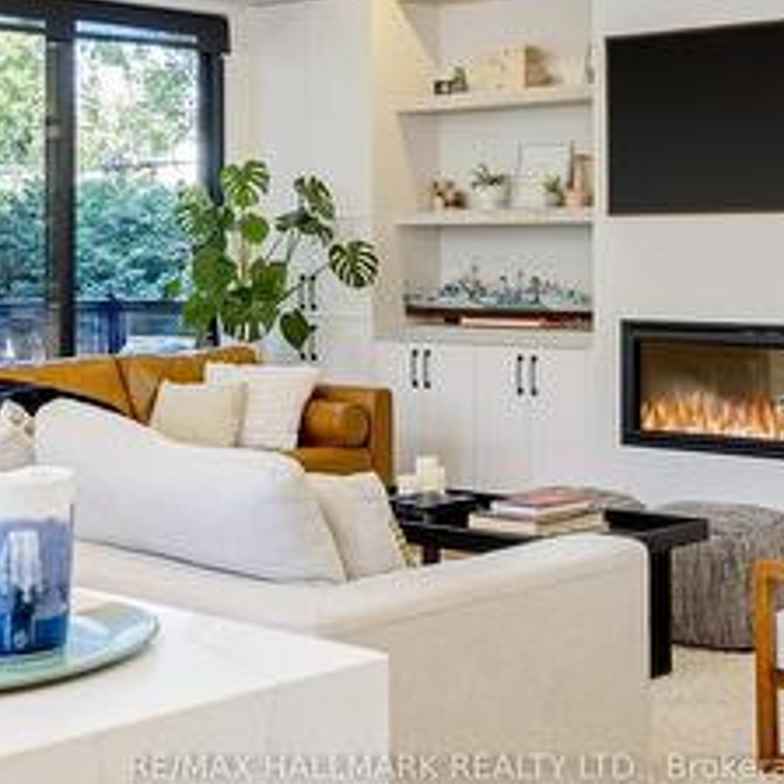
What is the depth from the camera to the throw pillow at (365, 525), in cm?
314.5
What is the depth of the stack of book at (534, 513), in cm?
455.5
